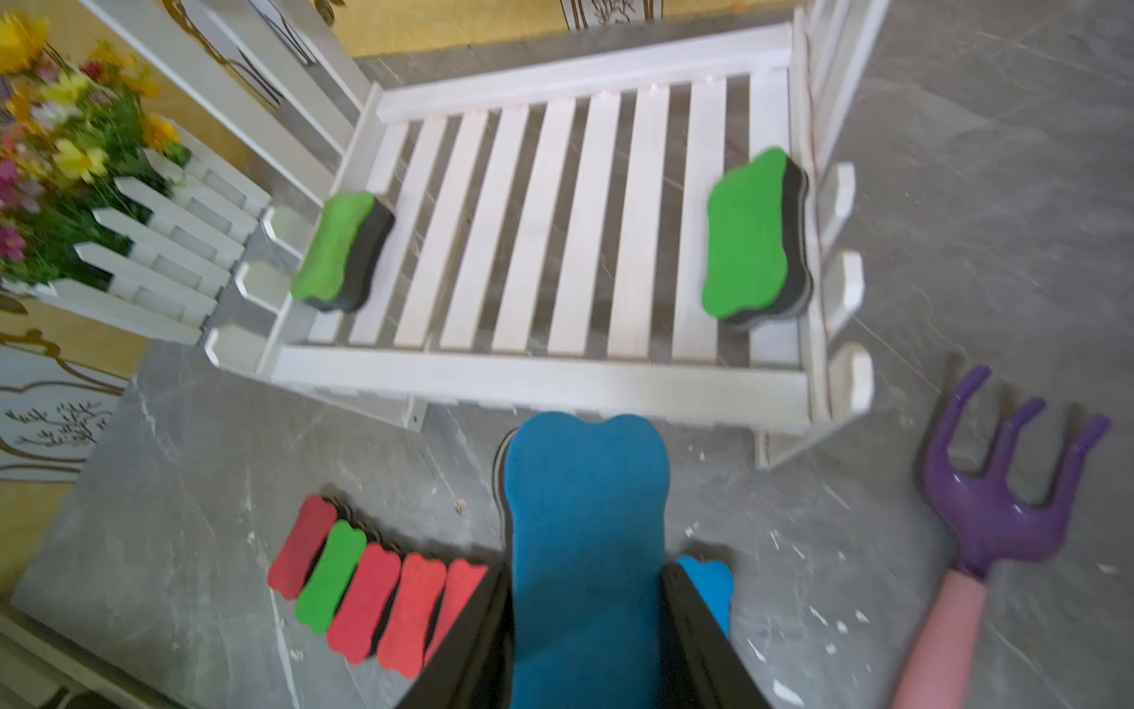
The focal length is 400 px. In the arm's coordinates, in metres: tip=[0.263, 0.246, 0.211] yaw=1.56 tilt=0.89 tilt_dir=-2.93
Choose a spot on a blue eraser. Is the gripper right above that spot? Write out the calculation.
Blue eraser: pixel (586, 553)
Spot straight below the gripper: (581, 584)
Offset right in the image ≈ 0.004 m
Offset up in the image ≈ 0.006 m
Image right, in the arm's axes = (cos(yaw), sin(yaw)) = (cos(1.56), sin(1.56)) = (0.011, 1.000)
Image up, in the arm's axes = (-sin(yaw), cos(yaw)) = (-1.000, 0.011)
Move = offset right · image right + offset up · image up = 0.004 · (0.011, 1.000) + 0.006 · (-1.000, 0.011) = (-0.006, 0.004) m
New position = tip + move = (0.263, 0.246) + (-0.006, 0.004) = (0.257, 0.250) m
Length of the move = √((-0.006)² + 0.004²) = 0.007 m
Lined up (within 0.02 m)? 0.007 < 0.02, so yes
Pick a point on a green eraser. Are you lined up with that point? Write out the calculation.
Green eraser: pixel (339, 249)
Spot straight below the gripper: (581, 584)
Offset right in the image ≈ -0.160 m
Offset up in the image ≈ 0.154 m
Image right, in the arm's axes = (cos(yaw), sin(yaw)) = (cos(1.56), sin(1.56)) = (0.011, 1.000)
Image up, in the arm's axes = (-sin(yaw), cos(yaw)) = (-1.000, 0.011)
Move = offset right · image right + offset up · image up = -0.160 · (0.011, 1.000) + 0.154 · (-1.000, 0.011) = (-0.156, -0.158) m
New position = tip + move = (0.263, 0.246) + (-0.156, -0.158) = (0.107, 0.088) m
Length of the move = √((-0.156)² + (-0.158)²) = 0.222 m
Lined up (within 0.02 m)? 0.222 ≥ 0.02, so no
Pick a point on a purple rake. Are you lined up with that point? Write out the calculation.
Purple rake: pixel (1001, 493)
Spot straight below the gripper: (581, 584)
Offset right in the image ≈ 0.209 m
Offset up in the image ≈ 0.034 m
Image right, in the arm's axes = (cos(yaw), sin(yaw)) = (cos(1.56), sin(1.56)) = (0.011, 1.000)
Image up, in the arm's axes = (-sin(yaw), cos(yaw)) = (-1.000, 0.011)
Move = offset right · image right + offset up · image up = 0.209 · (0.011, 1.000) + 0.034 · (-1.000, 0.011) = (-0.032, 0.209) m
New position = tip + move = (0.263, 0.246) + (-0.032, 0.209) = (0.231, 0.455) m
Length of the move = √((-0.032)² + 0.209²) = 0.211 m
Lined up (within 0.02 m)? 0.211 ≥ 0.02, so no
